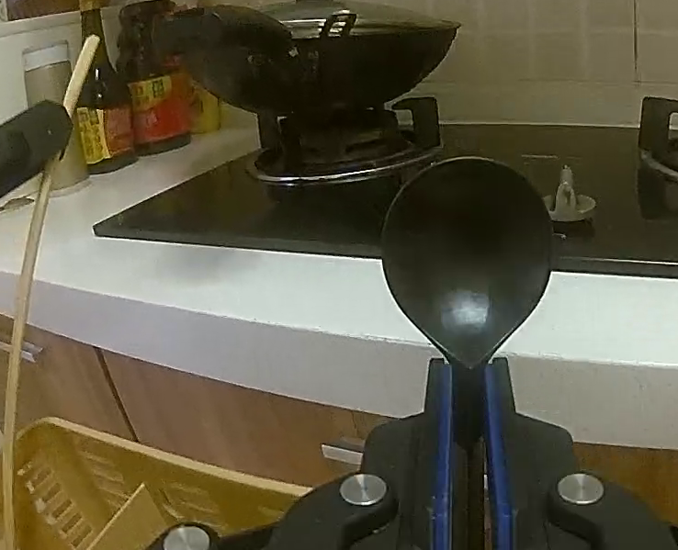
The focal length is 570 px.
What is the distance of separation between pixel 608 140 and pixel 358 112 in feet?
0.950

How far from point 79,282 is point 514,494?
412 millimetres

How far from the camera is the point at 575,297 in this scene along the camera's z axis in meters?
0.282

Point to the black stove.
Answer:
(564,217)

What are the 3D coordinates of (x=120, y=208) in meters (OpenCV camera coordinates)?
(-0.246, -0.069, 0.592)

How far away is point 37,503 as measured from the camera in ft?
0.599

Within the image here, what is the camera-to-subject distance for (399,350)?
0.905 ft

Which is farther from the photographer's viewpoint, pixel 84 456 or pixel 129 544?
pixel 84 456

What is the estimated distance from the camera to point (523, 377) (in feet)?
0.823

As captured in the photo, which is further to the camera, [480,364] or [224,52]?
[224,52]

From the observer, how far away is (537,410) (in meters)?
0.254

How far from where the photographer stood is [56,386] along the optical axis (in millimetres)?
539

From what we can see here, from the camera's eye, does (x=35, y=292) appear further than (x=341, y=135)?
No

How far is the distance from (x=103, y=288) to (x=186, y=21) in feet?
0.676

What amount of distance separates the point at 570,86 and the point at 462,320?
0.733 metres

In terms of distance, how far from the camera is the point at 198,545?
0.227ft

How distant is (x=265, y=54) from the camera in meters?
0.455

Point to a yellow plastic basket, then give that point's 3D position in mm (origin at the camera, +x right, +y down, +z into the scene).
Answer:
(86, 501), at (-105, 89, 197)

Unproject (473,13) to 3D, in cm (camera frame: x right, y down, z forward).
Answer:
(18.6, -38.8, 75.3)

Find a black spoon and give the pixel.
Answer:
(468, 263)
